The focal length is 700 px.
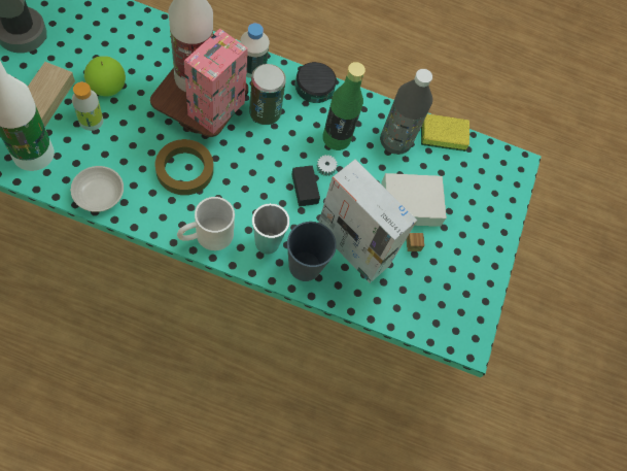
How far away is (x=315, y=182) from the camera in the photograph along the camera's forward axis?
137.5 centimetres

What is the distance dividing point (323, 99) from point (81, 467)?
42.63 inches

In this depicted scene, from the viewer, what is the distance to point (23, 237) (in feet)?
6.467

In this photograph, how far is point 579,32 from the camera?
2535 mm

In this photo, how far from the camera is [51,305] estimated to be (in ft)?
6.249

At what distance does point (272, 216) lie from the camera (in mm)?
1295

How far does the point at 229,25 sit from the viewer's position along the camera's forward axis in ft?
7.720

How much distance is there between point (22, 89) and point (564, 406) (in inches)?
63.05

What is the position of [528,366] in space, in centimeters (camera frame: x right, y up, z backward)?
(61.6, -37.4, -200.0)

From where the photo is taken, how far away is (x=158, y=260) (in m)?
1.993

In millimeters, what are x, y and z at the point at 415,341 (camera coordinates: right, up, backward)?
(189, -196, -1298)

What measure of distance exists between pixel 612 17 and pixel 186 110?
1.910m

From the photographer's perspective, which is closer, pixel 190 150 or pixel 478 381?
pixel 190 150

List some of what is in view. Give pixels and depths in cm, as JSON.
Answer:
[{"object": "box", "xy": [364, 221], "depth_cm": 118.3}, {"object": "bottle", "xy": [86, 107], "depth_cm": 132.3}, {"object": "bowl", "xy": [97, 189], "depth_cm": 133.8}, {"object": "cube", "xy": [415, 242], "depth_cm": 134.9}]

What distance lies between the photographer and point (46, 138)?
1.305 meters

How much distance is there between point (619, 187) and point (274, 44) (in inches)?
48.37

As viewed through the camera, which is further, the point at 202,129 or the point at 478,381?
the point at 478,381

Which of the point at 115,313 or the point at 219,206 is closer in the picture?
the point at 219,206
